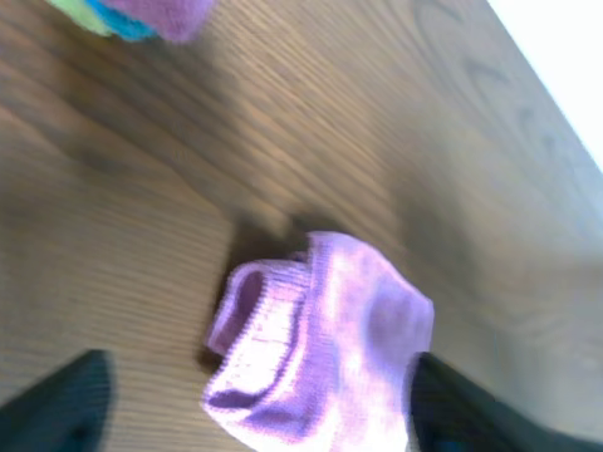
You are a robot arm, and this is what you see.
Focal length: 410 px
Prompt: Would a small pan to the right move the pale green cloth at 94,25 closer to the edge of the picture?
Response: Yes

Prompt: If you stood in front of the camera looking at it, would the blue cloth at 124,26 be on your right?
Response: Yes

